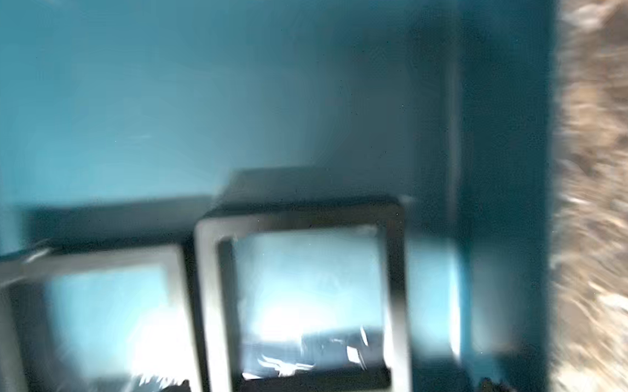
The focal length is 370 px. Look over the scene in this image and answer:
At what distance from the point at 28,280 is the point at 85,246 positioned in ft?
0.069

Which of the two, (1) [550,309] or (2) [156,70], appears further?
(2) [156,70]

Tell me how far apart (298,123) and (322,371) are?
9.3 cm

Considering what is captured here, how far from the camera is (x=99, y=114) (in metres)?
0.145

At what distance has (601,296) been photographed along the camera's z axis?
14.6cm

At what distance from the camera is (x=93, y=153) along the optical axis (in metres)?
0.147

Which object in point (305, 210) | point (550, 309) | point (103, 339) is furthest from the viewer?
point (103, 339)

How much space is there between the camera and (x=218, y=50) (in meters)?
0.140

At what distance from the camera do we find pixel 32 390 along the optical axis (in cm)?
14.2

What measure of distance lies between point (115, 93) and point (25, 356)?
97mm

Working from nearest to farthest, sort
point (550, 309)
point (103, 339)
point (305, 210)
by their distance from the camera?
point (550, 309) → point (305, 210) → point (103, 339)

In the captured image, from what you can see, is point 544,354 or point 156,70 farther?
point 156,70

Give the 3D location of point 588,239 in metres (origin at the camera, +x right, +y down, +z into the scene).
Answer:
(0.111, 0.016, 0.144)

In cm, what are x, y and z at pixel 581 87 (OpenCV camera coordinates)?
(10.5, -4.0, 13.9)

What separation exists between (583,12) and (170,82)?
0.526 ft

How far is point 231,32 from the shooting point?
138 mm

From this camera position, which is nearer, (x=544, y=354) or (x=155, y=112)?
(x=544, y=354)

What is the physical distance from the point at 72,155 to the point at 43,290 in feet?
0.167

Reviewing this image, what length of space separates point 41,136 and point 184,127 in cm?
5.6

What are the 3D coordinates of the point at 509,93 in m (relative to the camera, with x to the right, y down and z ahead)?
(0.054, -0.026, 0.098)

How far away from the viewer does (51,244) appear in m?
0.148

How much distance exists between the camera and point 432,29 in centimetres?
13.4

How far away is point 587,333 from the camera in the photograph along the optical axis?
5.82 inches
